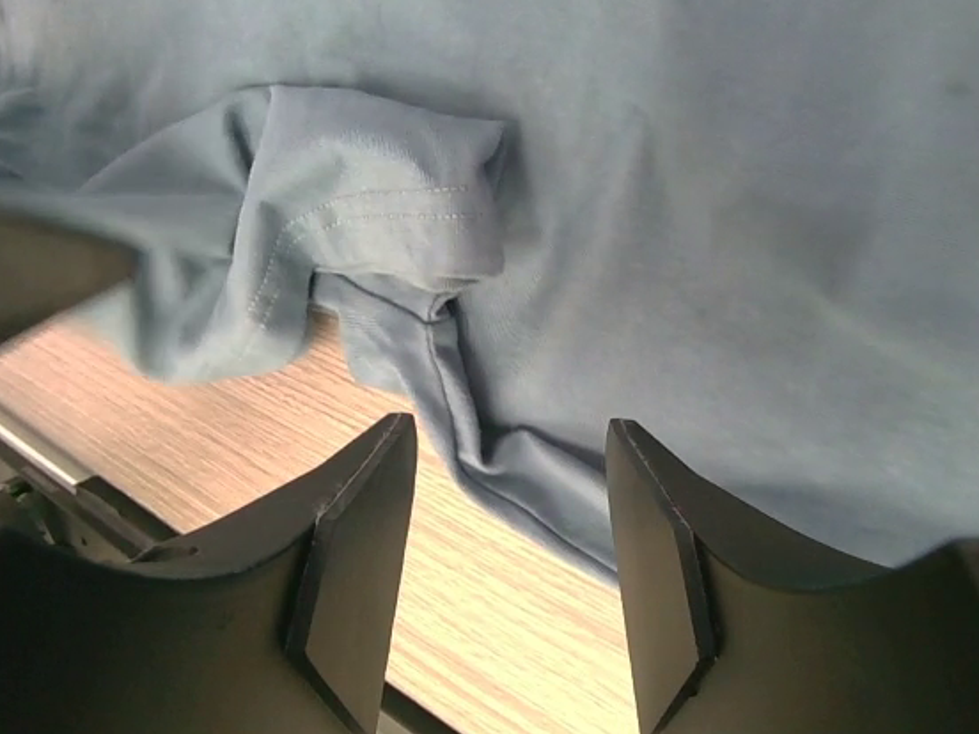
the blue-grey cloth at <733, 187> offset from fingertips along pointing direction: 2.0 inches.
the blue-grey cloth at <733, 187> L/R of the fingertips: Right.
